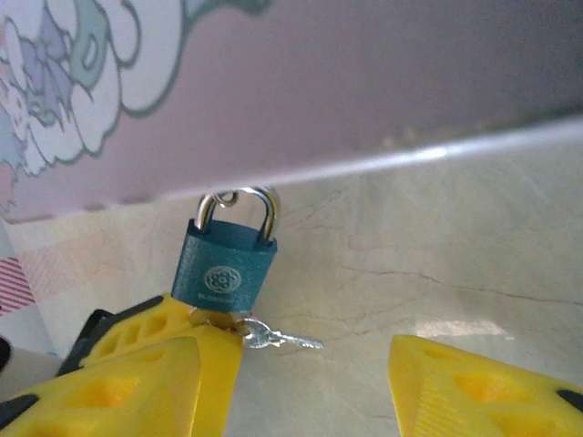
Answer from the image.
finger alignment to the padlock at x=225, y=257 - 1.9 centimetres to the left, 1.9 centimetres up.
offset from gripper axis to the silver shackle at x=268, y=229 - 0.7 centimetres to the left, 2.4 centimetres up.
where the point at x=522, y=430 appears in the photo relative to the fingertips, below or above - Below.
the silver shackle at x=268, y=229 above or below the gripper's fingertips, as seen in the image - Above.
